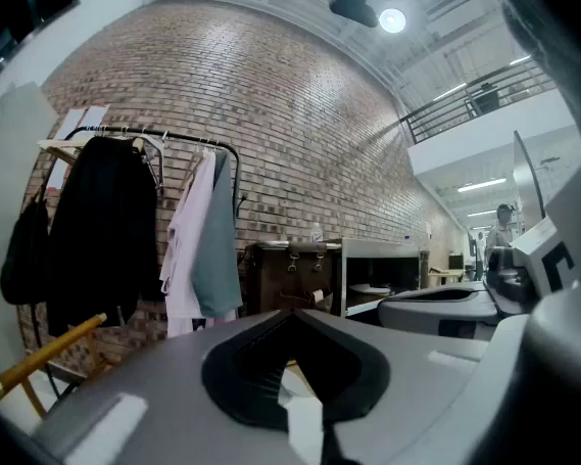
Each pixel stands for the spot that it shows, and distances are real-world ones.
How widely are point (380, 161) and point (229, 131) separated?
181.3 cm

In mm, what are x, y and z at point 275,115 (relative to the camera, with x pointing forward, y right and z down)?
(1078, -125, -945)

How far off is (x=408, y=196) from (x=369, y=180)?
1159mm

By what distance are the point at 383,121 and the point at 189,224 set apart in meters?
3.21

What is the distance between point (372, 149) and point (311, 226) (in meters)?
1.47

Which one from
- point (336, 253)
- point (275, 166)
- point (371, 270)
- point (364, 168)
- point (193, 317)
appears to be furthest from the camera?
point (364, 168)

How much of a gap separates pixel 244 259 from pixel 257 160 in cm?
65.1

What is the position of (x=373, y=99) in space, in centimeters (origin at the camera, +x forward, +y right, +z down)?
(213.3, 152.2, -247.5)

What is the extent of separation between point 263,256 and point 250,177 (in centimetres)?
61.4

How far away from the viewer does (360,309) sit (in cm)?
63.7

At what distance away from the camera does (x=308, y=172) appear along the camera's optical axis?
1159 millimetres

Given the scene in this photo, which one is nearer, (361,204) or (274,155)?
(274,155)

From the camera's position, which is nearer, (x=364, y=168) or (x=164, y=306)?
(x=164, y=306)

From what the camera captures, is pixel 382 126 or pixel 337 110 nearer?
pixel 337 110

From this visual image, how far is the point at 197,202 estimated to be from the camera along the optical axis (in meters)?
0.39

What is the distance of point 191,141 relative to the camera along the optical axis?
776 millimetres

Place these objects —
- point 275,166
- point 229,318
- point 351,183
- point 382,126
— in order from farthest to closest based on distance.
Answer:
point 382,126, point 351,183, point 275,166, point 229,318

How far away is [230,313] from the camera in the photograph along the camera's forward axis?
1.497 feet

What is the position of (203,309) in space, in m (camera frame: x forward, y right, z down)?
(0.348, -0.227, 0.200)

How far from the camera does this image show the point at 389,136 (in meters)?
2.09

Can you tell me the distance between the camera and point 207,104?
83.3cm

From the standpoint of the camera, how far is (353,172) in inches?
56.31

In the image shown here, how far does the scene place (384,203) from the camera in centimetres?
164.5
